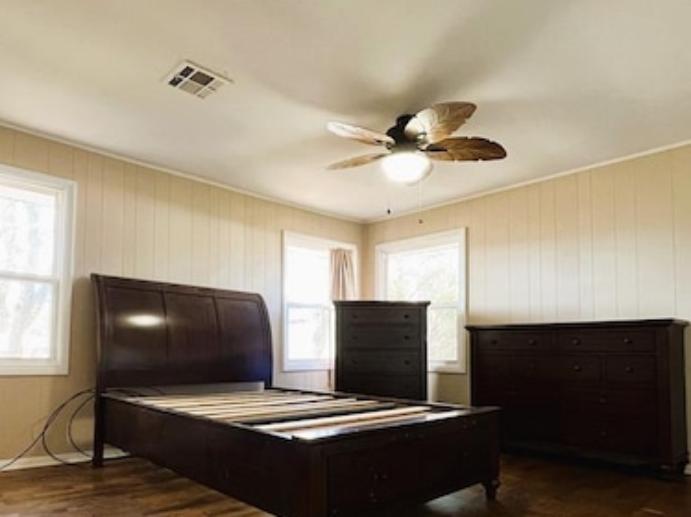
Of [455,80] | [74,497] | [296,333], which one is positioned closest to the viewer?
[74,497]

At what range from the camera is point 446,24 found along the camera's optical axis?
8.48 feet

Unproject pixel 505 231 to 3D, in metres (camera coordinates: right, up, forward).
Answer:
(1.46, 0.20, 4.86)

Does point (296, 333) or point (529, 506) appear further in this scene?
point (296, 333)

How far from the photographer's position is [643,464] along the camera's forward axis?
11.3ft

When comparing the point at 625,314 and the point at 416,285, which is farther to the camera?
the point at 416,285

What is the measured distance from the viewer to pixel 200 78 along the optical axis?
114 inches

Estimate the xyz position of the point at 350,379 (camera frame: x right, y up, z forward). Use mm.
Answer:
(18, -1187, 4531)

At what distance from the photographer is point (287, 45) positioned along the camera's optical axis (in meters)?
2.66

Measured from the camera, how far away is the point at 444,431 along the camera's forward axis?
245cm

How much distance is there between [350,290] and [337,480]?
3762mm

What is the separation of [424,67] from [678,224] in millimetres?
2454

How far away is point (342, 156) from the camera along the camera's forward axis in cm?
407

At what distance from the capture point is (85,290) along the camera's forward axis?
11.6ft

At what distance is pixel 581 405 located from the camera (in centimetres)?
374

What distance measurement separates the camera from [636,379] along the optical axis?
357cm

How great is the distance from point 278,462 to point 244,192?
134 inches

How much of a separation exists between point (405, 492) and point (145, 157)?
10.8 feet

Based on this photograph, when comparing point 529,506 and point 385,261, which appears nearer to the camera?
point 529,506

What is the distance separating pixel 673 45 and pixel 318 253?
11.3 ft

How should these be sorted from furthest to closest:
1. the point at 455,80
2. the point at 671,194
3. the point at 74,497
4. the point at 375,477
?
1. the point at 671,194
2. the point at 455,80
3. the point at 74,497
4. the point at 375,477

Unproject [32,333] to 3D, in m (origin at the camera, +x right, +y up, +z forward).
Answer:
(-2.36, -0.56, 3.26)

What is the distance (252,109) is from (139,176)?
1.40 m
